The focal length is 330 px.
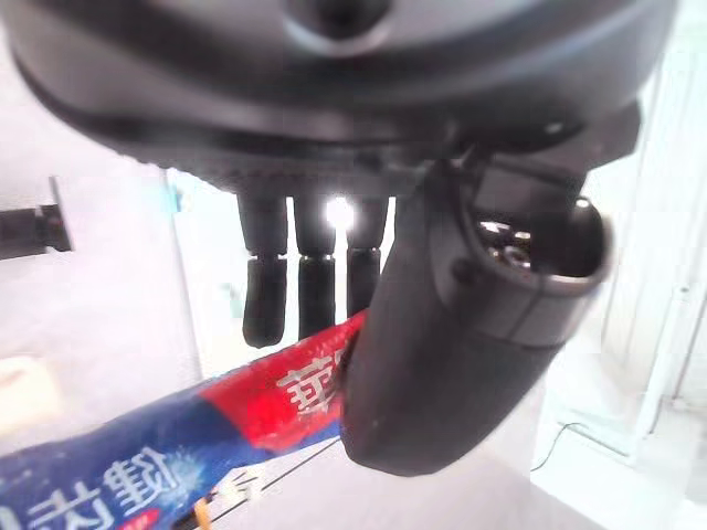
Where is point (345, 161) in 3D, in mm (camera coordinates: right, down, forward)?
(-2, -19, 54)

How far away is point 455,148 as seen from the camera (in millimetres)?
51

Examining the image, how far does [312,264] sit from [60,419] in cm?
54.2

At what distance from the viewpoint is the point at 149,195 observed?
455 millimetres

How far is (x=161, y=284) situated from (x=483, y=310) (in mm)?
532

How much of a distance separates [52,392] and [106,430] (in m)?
0.52

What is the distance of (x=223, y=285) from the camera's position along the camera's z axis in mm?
541

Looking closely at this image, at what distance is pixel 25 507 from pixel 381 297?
3.15 inches

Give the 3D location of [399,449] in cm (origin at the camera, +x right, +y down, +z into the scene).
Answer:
(1.0, 4.0, 7.7)

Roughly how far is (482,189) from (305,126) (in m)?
0.03

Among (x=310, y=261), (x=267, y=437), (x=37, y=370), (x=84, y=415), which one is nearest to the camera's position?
(x=267, y=437)

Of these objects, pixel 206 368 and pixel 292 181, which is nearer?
pixel 292 181

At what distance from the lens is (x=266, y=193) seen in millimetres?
71

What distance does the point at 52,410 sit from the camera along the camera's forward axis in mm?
445

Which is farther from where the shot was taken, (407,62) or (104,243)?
(104,243)

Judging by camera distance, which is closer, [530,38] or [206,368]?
[530,38]

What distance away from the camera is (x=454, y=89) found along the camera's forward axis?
0.04 meters

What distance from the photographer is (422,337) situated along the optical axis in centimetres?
6.1

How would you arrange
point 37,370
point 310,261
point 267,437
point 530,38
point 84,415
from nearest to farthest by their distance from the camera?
point 530,38
point 267,437
point 310,261
point 37,370
point 84,415

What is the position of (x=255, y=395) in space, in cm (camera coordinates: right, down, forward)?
(-2.7, 3.2, 9.0)

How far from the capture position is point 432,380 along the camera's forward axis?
2.52 inches

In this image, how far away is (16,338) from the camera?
403 millimetres

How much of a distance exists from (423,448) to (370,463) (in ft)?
0.06
